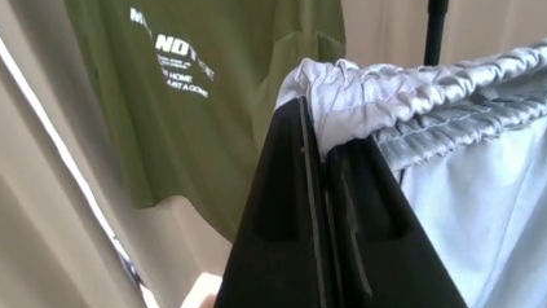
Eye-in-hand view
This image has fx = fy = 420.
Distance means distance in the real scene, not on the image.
How far do you reckon the point at (348, 123) is from the point at (71, 171)?
approx. 28.0 inches

how far the point at (148, 105) from the point at (325, 17)
approx. 14.3 inches

How far is the point at (348, 123) from where the picture was taken?
approx. 4.3 inches

From this vantage point, how far off is the point at (325, 17)?
approx. 12.0 inches

How far is the point at (272, 78) from me, looking through this camera?
approx. 14.3 inches

